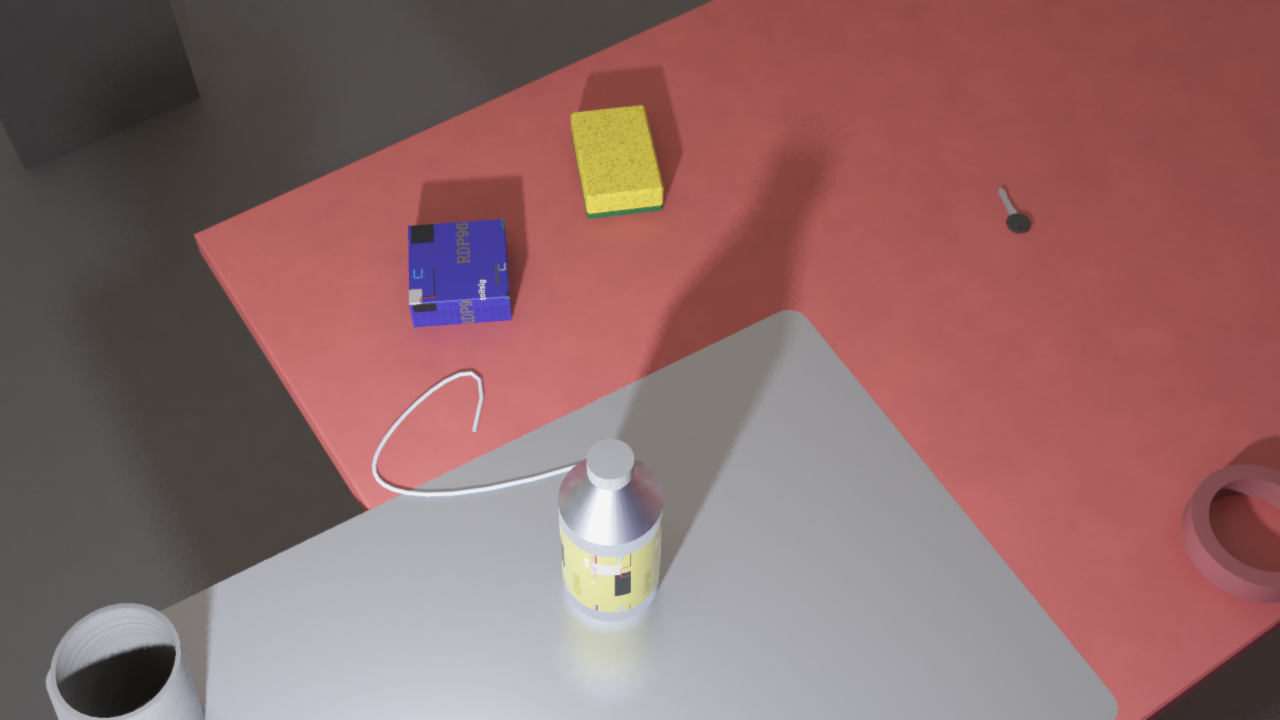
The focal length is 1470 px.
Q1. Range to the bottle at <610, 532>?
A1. I'd estimate 0.94 metres.

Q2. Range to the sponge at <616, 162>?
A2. I'd estimate 1.25 metres.

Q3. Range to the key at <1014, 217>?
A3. I'd estimate 1.25 metres.

